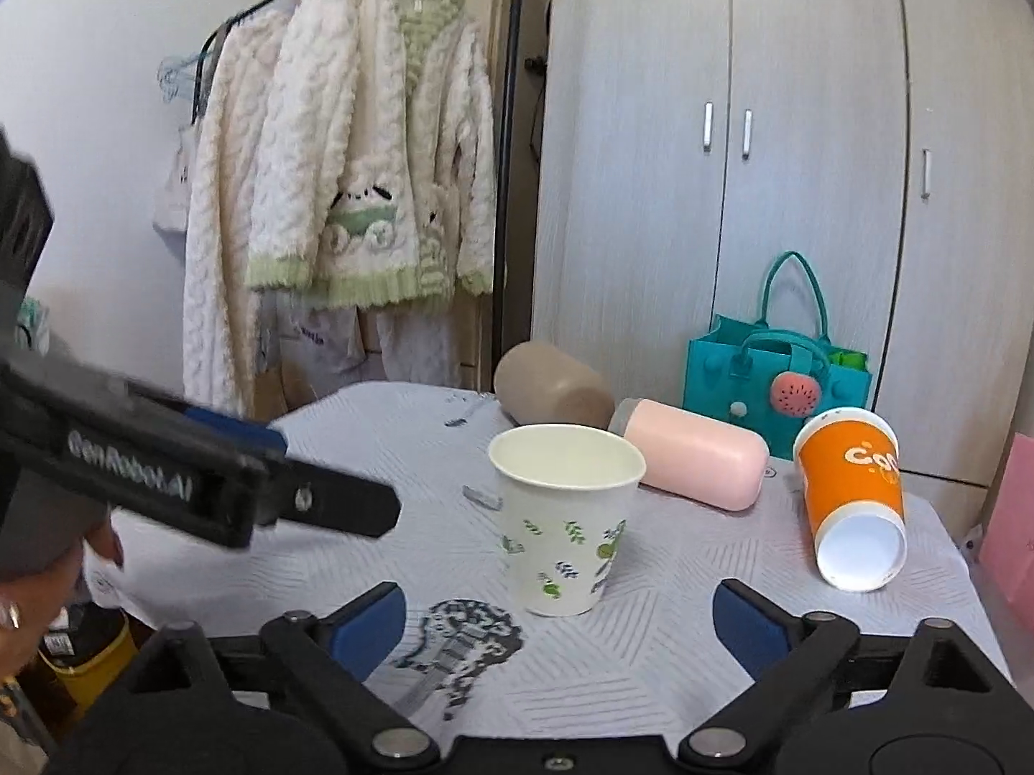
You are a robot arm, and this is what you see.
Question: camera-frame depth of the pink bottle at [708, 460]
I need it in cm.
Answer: 36.1

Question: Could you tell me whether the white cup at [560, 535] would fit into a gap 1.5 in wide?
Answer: No

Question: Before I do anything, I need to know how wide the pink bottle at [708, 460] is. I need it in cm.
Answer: 5.9

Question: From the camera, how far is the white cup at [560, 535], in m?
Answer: 0.235

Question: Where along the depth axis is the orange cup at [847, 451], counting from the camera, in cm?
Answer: 32.8

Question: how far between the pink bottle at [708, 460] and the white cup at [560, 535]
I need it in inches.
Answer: 6.5

